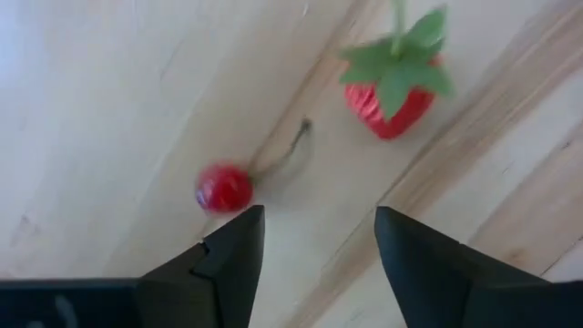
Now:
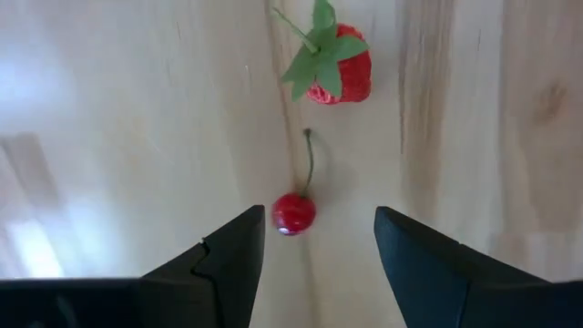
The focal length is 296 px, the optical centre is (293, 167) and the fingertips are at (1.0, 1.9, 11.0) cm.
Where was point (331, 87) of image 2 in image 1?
[383, 102]
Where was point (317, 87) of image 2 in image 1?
[369, 90]
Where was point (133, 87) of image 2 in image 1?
out of view
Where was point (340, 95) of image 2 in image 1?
[389, 116]
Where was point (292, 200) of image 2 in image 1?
[237, 175]
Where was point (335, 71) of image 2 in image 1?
[402, 91]
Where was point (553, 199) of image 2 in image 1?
out of view
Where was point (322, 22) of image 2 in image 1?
[424, 36]
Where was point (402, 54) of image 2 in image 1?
[445, 127]
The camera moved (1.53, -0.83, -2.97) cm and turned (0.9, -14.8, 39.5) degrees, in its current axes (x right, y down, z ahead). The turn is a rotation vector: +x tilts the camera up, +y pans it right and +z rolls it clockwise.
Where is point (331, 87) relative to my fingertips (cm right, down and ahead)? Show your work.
In image 1: (383, 102)
Lens distortion: small
Without the rotation = (383, 102) rotated by (-0.9, 14.8, -39.5) degrees = (399, 28)
Disparity in x = 399 − 331 = 68 px
Pixels from centre = 399 − 293 = 106 px
Depth = (focal length × move right − pixels from centre × move ahead) ÷ disparity = (296 × 1.53 − 106 × (-2.97)) ÷ 68 = (452.88 − (-314.82)) ÷ 68 = 767.7 ÷ 68 = 11.3 cm
Right of the camera = (x − centre x) × depth ÷ focal length = (331 − 293) × 11.3 ÷ 296 = 1.5 cm
Down from the camera = (y − centre y) × depth ÷ focal length = (87 − 167) × 11.3 ÷ 296 = -3.1 cm
Offset = (right, down, depth) − fingertips = (1.5, -3.1, 11.3) − (1.0, 1.9, 11.0) = (0.5, -5.0, 0.3) cm
Would closing now pinch that exact spot? no
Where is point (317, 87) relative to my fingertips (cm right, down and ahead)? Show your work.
In image 1: (369, 90)
Lens distortion: small
Without the rotation = (369, 90) rotated by (-0.9, 14.8, -39.5) degrees = (378, 30)
Disparity in x = 378 − 317 = 61 px
Pixels from centre = 378 − 293 = 85 px
Depth = (focal length × move right − pixels from centre × move ahead) ÷ disparity = (296 × 1.53 − 85 × (-2.97)) ÷ 61 = (452.88 − (-252.45)) ÷ 61 = 705.33 ÷ 61 = 11.6 cm
Right of the camera = (x − centre x) × depth ÷ focal length = (317 − 293) × 11.6 ÷ 296 = 0.9 cm
Down from the camera = (y − centre y) × depth ÷ focal length = (87 − 167) × 11.6 ÷ 296 = -3.1 cm
Offset = (right, down, depth) − fingertips = (0.9, -3.1, 11.6) − (1.0, 1.9, 11.0) = (-0.1, -5.0, 0.6) cm
Would closing now pinch that exact spot? no
